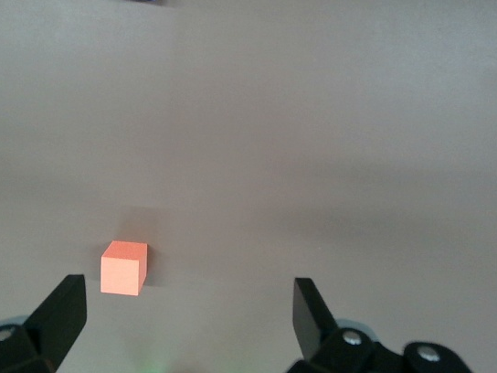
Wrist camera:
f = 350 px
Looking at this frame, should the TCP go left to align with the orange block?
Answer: yes
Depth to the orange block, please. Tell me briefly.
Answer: 54.7 cm.
